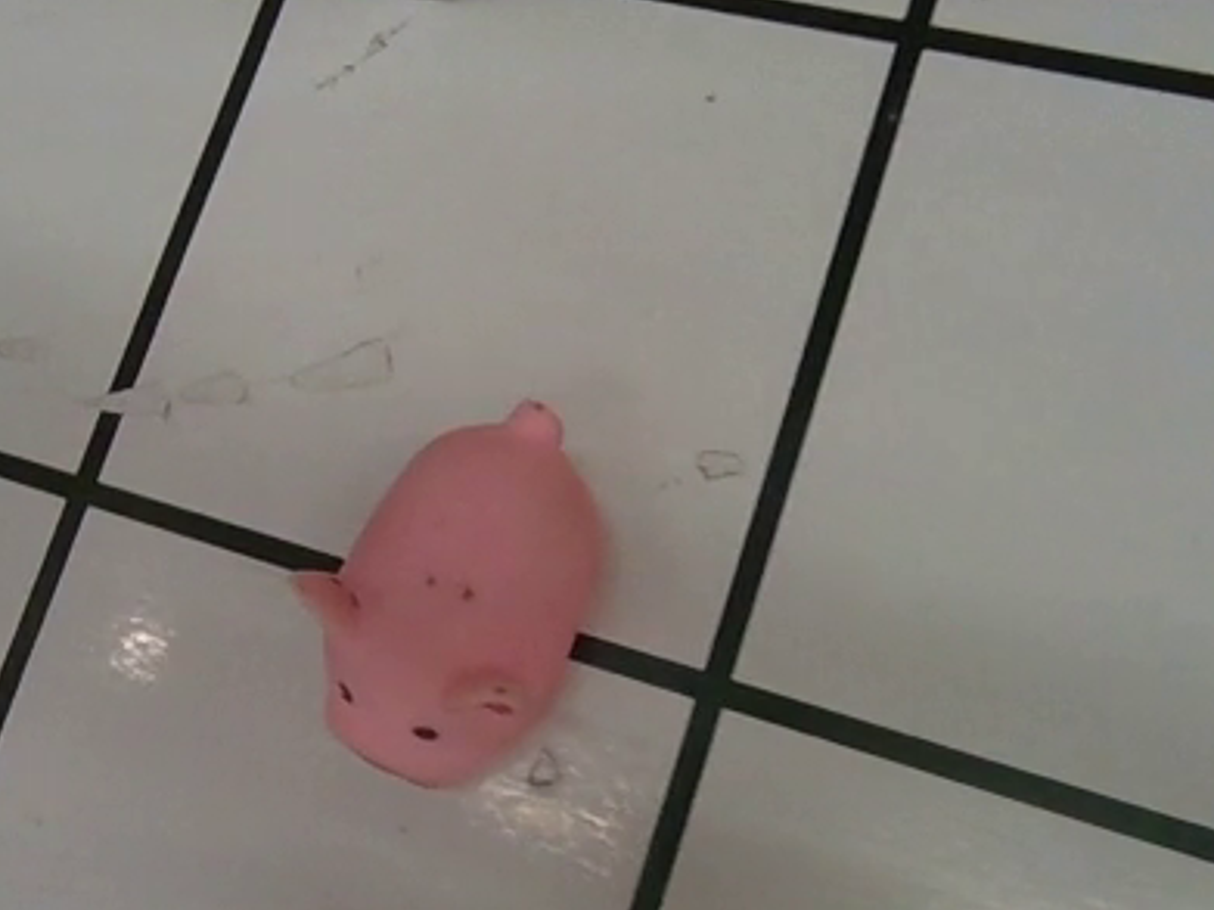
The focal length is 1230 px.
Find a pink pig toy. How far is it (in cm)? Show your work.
Location: (454, 610)
Endpoints: (334, 732), (582, 484)
Apparent size = sqrt((582 - 334)^2 + (732 - 484)^2) = 351 px
True size: about 4.4 cm
Depth = focal length * true size / apparent size = 1230 * 4.4 / 351 = 15.4 cm
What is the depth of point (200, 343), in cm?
19.1
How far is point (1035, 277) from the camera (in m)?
0.167
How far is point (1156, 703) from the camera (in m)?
0.154
